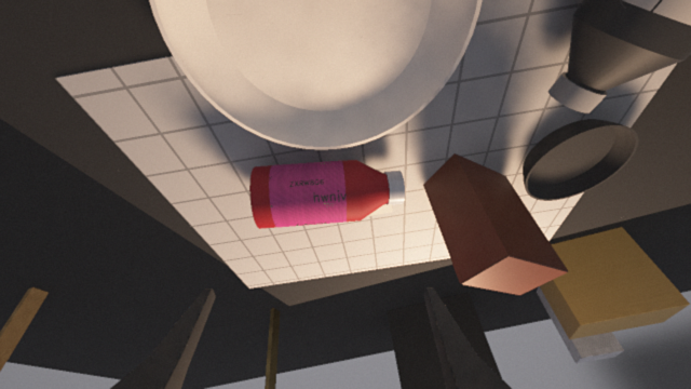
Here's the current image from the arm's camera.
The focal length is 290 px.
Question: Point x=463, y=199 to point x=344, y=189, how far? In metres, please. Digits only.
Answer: 0.102

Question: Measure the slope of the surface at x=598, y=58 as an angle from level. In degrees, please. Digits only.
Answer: 62

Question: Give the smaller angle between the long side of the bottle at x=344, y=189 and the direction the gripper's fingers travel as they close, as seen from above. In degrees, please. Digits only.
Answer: 1

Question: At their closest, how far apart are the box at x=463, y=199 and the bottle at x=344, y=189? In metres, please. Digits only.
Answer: 0.035

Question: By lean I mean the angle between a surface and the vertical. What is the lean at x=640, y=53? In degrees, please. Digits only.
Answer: 50

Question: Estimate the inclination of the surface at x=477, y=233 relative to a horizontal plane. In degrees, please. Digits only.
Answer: 90

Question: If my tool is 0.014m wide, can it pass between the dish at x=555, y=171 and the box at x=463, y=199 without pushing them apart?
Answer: Nope

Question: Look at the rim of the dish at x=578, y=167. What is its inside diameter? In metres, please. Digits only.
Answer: 0.090

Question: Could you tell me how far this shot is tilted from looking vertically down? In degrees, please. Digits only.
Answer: 48

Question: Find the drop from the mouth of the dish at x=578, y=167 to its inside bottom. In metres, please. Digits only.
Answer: 0.016

